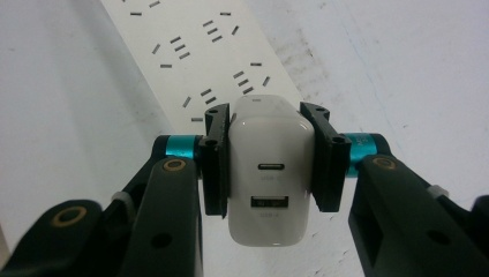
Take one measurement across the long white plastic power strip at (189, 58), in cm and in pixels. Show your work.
True size ≈ 8.4 cm
Opposite edges: (149, 82), (255, 22)
Apparent size = √((255 - 149)² + (82 - 22)²) = 122 px
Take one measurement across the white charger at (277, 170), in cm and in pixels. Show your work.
True size ≈ 3.0 cm
Opposite edges: (231, 170), (311, 170)
Apparent size = 311 - 231 = 80 px
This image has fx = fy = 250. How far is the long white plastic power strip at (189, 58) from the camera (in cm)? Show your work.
Distance from the camera = focal length · true size / apparent size = 250 · 8.4 / 122 = 17.2 cm
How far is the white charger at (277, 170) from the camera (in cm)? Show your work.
Distance from the camera = focal length · true size / apparent size = 250 · 3.0 / 80 = 9.4 cm
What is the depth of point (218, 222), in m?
0.187
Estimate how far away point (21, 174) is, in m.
0.179
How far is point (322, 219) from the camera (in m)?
0.194
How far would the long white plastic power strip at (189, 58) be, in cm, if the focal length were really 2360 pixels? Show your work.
Distance from the camera = focal length · true size / apparent size = 2360 · 8.4 / 122 = 162.5 cm
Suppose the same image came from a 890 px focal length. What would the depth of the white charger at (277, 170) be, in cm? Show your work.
Distance from the camera = focal length · true size / apparent size = 890 · 3.0 / 80 = 33.4 cm
